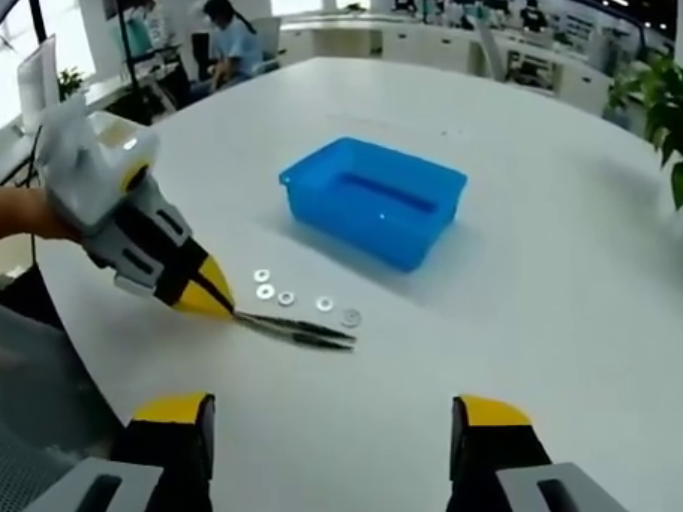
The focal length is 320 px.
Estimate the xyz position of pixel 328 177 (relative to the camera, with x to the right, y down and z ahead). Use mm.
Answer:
(-16, -98, 388)

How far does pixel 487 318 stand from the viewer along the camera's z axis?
0.836 ft

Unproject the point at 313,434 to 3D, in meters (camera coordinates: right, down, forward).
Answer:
(-0.018, 0.124, 0.195)

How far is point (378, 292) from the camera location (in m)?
0.282

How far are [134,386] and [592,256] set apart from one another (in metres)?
0.498

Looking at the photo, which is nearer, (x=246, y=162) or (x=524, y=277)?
(x=524, y=277)

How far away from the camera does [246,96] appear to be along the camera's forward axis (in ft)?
2.436

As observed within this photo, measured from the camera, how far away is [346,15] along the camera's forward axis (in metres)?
3.909

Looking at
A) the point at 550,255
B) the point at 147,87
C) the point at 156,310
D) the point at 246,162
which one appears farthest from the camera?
the point at 147,87

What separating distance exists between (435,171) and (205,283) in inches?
10.32

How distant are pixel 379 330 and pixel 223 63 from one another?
219.5cm

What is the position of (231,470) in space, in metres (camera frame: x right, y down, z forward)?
(-0.074, 0.150, 0.173)

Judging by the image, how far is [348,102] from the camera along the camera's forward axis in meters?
0.641

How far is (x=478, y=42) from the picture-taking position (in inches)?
79.09

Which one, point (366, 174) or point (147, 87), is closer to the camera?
point (366, 174)

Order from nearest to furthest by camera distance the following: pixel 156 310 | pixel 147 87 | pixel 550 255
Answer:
pixel 156 310 < pixel 550 255 < pixel 147 87

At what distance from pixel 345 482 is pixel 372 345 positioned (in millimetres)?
110

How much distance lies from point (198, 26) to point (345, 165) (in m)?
2.375

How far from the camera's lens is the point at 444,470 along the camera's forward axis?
6.70 inches

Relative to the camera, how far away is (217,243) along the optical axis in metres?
0.336

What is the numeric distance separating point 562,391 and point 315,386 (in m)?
0.202

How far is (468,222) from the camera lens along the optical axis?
1.130ft

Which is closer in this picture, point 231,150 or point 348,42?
point 231,150
